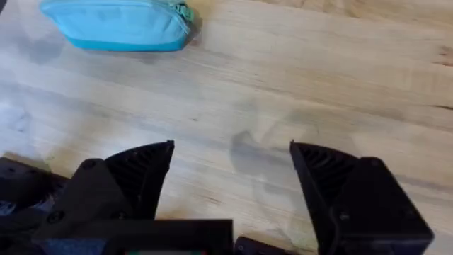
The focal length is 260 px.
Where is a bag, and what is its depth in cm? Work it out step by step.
Position in the image: (116, 25)
Edge pixels: (56, 25), (199, 25)
Apparent size = 199 - 56 = 143 px
True size ≈ 23.0 cm
Distance from the camera = focal length × true size / apparent size = 260 × 23.0 / 143 = 41.8 cm
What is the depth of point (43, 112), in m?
0.498
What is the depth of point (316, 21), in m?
0.403
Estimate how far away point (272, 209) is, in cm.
42.4
